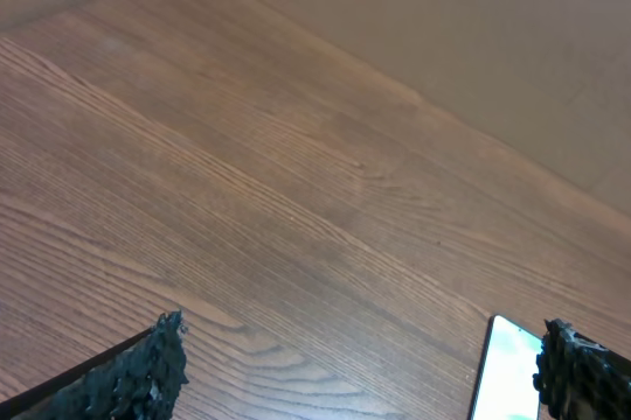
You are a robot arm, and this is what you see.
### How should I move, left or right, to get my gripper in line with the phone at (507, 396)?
The phone at (507, 396) is positioned to the gripper's right.

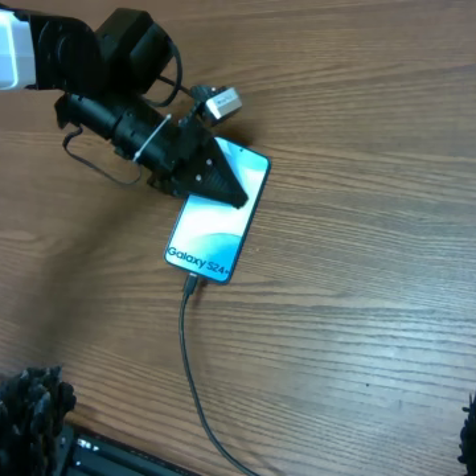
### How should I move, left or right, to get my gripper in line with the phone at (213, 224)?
The phone at (213, 224) is positioned to the gripper's left.

